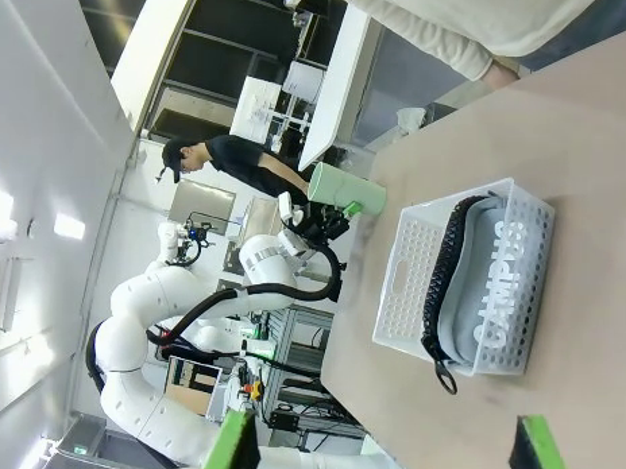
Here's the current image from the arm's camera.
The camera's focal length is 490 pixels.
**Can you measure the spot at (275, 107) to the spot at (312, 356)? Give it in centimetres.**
about 258.7 centimetres

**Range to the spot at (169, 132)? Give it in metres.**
about 5.237 metres

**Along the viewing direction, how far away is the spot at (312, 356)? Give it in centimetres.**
about 261.1 centimetres

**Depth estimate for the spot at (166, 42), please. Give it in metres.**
about 4.827 metres

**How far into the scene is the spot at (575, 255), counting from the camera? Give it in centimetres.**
about 45.3 centimetres

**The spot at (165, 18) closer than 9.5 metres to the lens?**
yes

